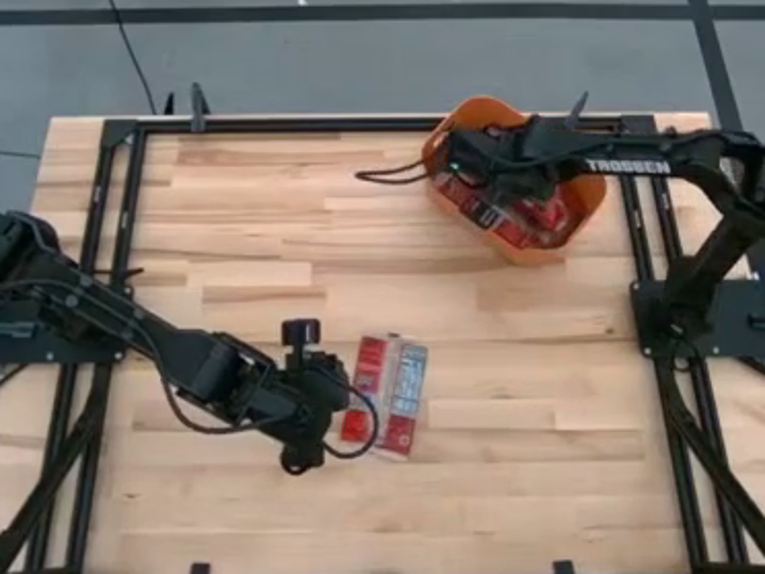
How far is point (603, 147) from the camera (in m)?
0.75
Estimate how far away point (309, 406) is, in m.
0.69
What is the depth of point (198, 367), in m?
0.67
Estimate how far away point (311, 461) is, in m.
0.78
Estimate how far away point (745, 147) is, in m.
0.71
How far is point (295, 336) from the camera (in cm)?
82.9
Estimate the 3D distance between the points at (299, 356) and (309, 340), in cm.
2.8
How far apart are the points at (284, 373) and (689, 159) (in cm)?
50.6
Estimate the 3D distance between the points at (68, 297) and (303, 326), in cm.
28.5
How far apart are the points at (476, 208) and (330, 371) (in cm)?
34.6
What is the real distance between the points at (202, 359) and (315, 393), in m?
0.15
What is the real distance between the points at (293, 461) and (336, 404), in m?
0.10
